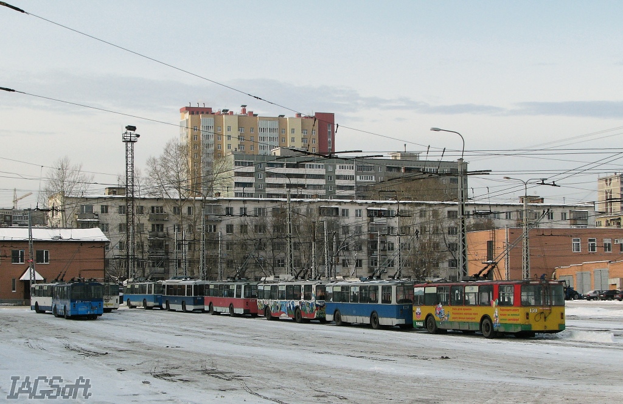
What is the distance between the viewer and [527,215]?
49.8 meters

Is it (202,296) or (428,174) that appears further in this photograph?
(202,296)

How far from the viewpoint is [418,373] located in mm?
17375

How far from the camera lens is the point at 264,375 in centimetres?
1739

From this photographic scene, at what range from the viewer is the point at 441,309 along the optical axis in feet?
102

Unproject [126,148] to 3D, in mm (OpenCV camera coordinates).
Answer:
(-19209, -5601, 79875)

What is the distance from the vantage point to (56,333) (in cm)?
3238

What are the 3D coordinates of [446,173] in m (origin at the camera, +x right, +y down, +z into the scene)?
(5.35, -1.12, 30.36)

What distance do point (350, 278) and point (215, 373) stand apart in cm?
2549

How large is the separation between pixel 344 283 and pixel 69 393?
2429cm

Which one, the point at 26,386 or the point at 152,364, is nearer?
the point at 26,386

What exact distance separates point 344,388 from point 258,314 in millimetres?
33193

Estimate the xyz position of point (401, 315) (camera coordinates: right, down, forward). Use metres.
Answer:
(3.95, 4.96, 33.59)

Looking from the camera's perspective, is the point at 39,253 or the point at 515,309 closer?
the point at 515,309

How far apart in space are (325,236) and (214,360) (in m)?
40.9

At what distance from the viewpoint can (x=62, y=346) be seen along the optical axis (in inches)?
1004

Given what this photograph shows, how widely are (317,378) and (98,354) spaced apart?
872 cm

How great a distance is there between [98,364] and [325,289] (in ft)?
69.8

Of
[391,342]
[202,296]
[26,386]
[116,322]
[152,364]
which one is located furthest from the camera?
[202,296]

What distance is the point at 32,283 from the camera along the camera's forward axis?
68250mm

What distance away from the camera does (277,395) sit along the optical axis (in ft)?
47.0

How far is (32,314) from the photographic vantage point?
52062mm

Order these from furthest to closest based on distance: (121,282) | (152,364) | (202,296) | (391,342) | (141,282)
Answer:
(121,282)
(141,282)
(202,296)
(391,342)
(152,364)
